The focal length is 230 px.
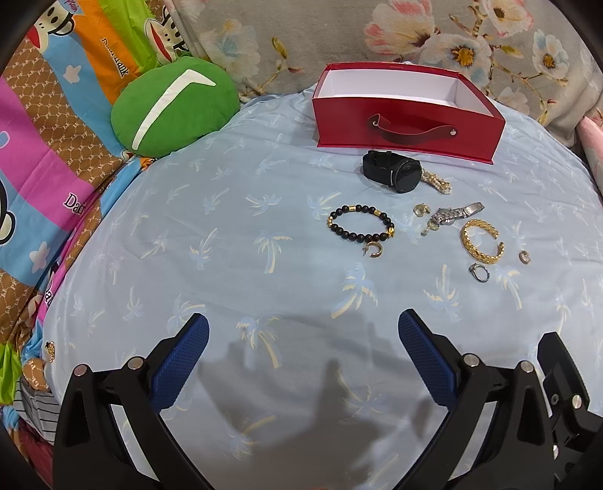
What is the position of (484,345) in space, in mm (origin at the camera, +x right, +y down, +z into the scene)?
(160, 87, 141)

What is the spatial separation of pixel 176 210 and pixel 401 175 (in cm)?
32.4

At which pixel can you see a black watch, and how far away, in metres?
(394, 172), 0.251 metres

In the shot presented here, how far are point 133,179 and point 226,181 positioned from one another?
1.017 ft

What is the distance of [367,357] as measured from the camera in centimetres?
16.1

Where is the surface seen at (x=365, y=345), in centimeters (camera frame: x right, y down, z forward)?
(5.1, 8.0, 16.8)

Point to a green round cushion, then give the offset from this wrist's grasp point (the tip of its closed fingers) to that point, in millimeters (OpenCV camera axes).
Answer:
(173, 107), offset (-316, -375, 309)

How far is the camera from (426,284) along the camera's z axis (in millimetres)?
190

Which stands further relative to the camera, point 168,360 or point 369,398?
point 369,398

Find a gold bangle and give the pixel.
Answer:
(482, 241)

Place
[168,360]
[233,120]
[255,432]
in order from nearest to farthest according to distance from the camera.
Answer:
[168,360], [255,432], [233,120]

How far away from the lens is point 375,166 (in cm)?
26.9

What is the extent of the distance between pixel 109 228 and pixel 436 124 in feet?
1.98

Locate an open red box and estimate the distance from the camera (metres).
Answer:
(407, 124), 0.295 metres

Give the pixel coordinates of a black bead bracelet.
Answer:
[360,227]

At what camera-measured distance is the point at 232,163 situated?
0.38 meters

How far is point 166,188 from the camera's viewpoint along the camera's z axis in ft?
1.22

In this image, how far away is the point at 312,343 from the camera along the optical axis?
0.18 metres

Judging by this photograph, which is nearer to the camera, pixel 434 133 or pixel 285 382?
pixel 285 382

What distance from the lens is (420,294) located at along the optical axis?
0.610 feet

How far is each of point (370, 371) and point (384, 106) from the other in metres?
0.33

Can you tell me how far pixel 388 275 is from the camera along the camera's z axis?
204 millimetres
